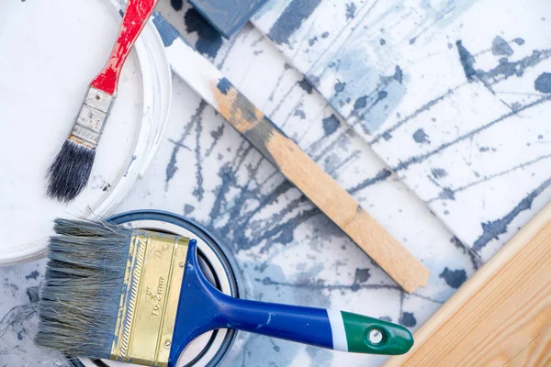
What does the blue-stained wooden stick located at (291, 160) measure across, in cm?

I'd put it at 2cm.

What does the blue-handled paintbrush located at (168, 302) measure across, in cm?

I'd put it at 8cm.

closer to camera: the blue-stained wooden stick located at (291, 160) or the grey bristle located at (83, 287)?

That would be the grey bristle.

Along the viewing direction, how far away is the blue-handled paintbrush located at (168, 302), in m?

The camera is 0.51m from the blue-handled paintbrush located at (168, 302).

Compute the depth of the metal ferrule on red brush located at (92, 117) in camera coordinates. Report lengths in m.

It's about 0.51m away.

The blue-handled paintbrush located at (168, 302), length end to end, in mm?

It measures roughly 218mm.

